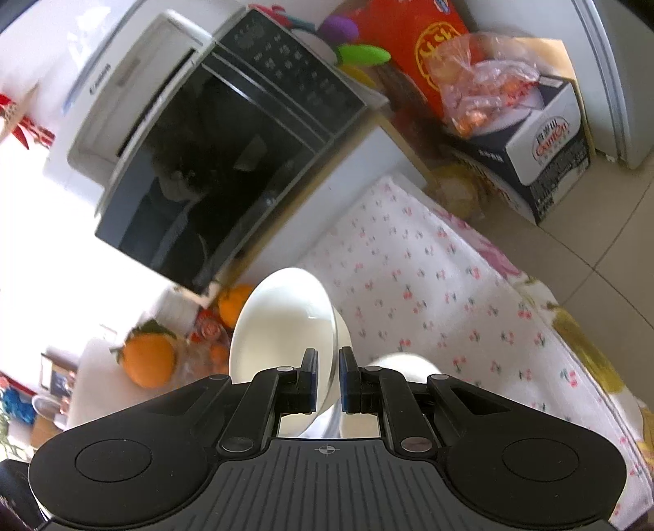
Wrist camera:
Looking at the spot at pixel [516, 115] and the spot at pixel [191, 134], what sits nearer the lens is the spot at pixel [191, 134].
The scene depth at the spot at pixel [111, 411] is 407 mm.
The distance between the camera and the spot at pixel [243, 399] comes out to 75 mm.
